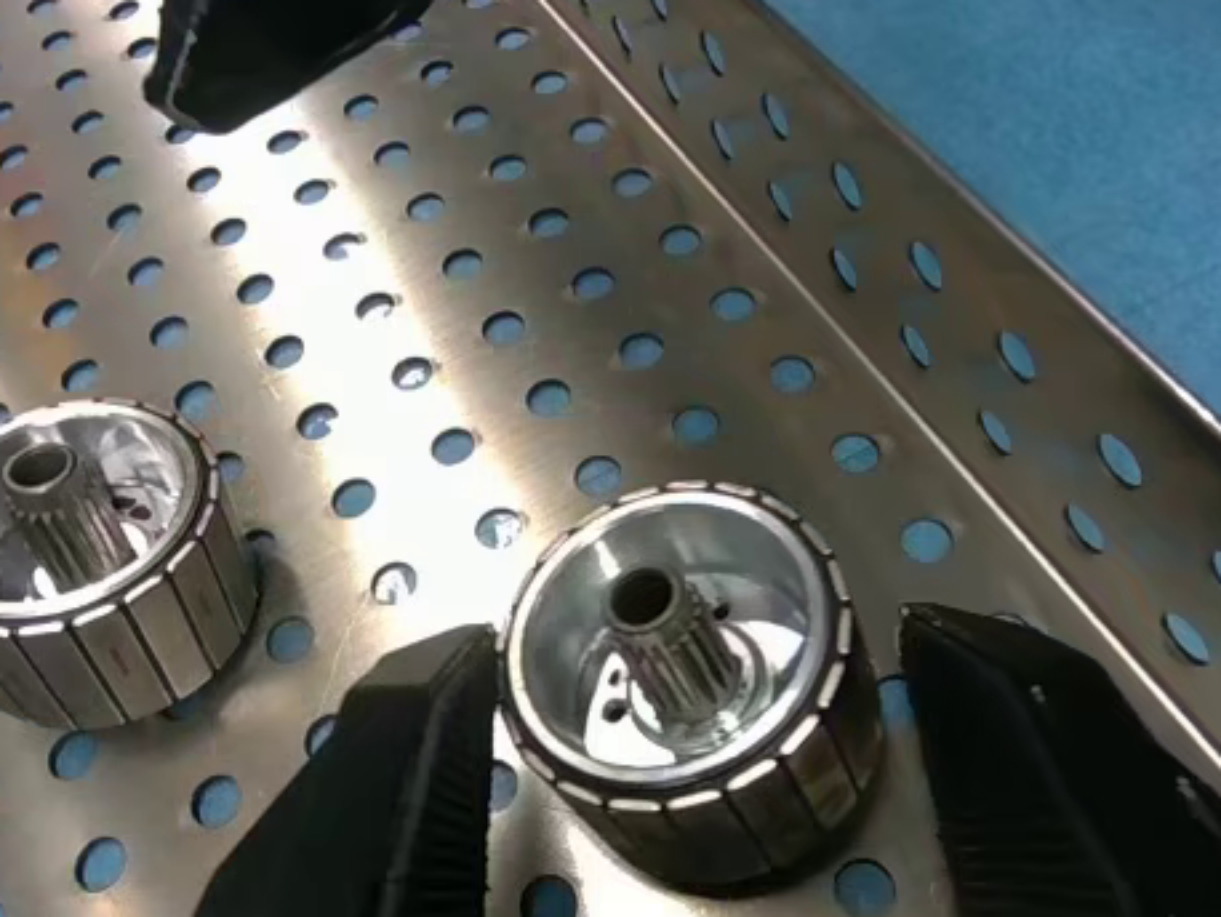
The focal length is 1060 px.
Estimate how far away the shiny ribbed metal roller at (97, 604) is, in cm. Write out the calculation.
Actual size ≈ 3.8 cm
Endpoints: (7, 423), (152, 712)
Size in the image = √((152 − 7)² + (712 − 423)²) = 323 px
Depth = focal length × actual size / size in the image = 1060 × 3.8 / 323 = 12.5 cm
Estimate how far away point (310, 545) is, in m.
0.137
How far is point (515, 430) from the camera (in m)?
0.143
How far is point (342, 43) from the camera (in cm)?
10.2
